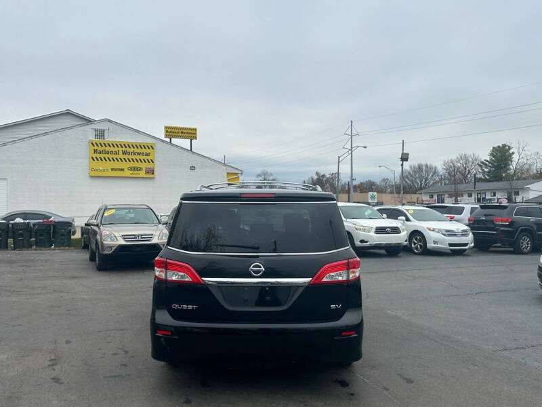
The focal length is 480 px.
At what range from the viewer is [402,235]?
1559 centimetres

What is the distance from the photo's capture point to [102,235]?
11719 millimetres

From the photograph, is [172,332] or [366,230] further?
[366,230]

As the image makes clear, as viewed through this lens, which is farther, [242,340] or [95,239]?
[95,239]

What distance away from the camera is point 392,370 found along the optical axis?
4941 millimetres

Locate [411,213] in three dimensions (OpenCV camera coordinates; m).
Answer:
(5.22, 0.36, 17.72)

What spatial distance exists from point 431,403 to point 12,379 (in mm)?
3879

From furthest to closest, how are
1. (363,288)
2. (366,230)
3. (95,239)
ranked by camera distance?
1. (366,230)
2. (95,239)
3. (363,288)

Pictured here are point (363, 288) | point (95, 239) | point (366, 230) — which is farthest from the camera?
point (366, 230)

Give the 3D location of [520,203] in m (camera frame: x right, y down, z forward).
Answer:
(9.24, 0.01, 17.66)

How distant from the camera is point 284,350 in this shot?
12.9 feet

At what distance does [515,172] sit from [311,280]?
84827mm

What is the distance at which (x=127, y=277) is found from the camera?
36.0 ft

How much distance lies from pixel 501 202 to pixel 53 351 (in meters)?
25.7

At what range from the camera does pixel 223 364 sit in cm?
496

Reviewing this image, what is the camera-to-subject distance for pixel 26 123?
3778cm

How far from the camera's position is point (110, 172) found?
3225 centimetres

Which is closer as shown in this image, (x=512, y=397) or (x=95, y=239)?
(x=512, y=397)

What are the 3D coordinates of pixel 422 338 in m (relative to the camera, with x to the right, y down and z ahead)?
(1.95, 1.74, 6.15)

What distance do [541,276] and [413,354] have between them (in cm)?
459

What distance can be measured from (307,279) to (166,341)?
130 cm

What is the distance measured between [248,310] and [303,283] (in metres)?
0.50

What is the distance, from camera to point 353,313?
411cm
